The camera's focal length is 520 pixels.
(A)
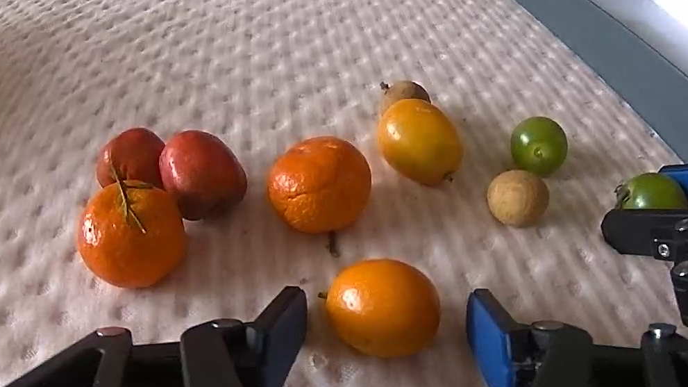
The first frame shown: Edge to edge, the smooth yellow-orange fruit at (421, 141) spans 0.039 m.
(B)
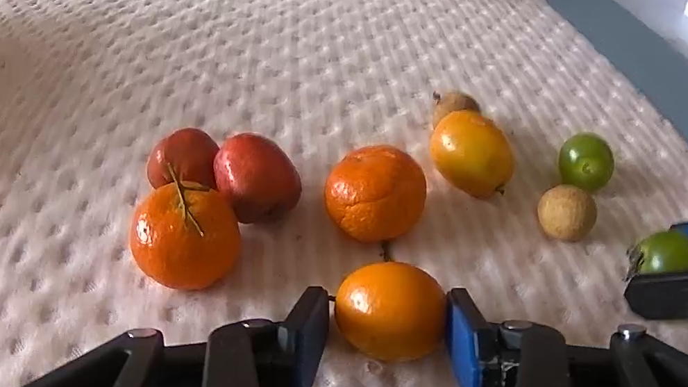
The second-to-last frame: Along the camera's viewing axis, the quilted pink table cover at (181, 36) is 0.326 m out.
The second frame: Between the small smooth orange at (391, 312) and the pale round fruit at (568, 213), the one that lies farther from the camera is the pale round fruit.
